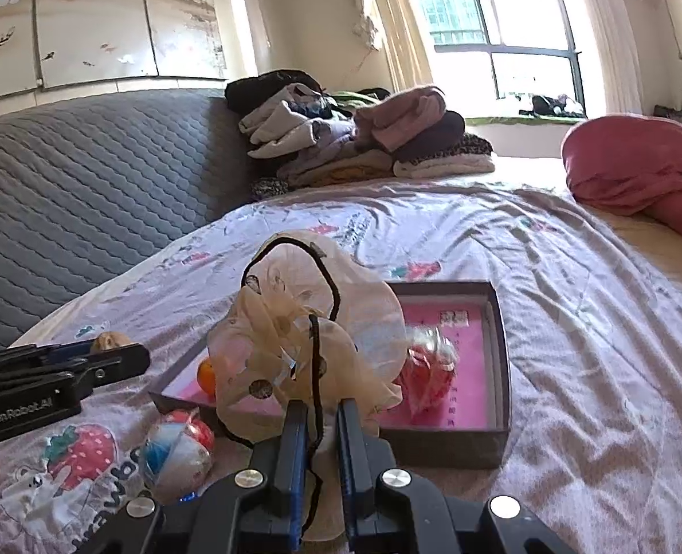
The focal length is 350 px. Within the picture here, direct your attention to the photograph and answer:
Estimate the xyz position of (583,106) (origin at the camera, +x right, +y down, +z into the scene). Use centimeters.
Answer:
(236.2, -175.0, 253.9)

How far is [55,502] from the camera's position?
0.591 ft

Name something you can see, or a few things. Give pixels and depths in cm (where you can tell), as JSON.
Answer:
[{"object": "grey box", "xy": [442, 449], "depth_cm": 19.6}, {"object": "wrapped egg", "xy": [175, 455], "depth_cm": 18.7}, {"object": "scrunchie", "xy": [304, 320], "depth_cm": 11.9}, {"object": "walnut", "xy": [108, 343]}]

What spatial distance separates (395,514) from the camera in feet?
0.21

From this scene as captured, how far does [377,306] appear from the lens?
5.00 inches

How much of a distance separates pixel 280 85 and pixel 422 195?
955 mm

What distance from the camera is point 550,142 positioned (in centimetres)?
234.8

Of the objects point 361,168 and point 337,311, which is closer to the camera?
point 337,311

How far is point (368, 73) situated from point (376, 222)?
2347mm

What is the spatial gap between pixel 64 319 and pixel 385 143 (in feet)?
3.71

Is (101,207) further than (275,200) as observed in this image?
No

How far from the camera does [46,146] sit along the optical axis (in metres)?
0.64

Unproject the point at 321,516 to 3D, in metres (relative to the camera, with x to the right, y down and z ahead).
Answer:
(-0.006, 0.085, 0.105)

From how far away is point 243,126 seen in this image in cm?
145.0

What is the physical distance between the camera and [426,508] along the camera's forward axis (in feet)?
0.19

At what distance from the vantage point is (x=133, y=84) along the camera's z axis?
1.14 metres

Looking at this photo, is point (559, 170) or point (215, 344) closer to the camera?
point (215, 344)

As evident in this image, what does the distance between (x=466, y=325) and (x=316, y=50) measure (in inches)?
115.14
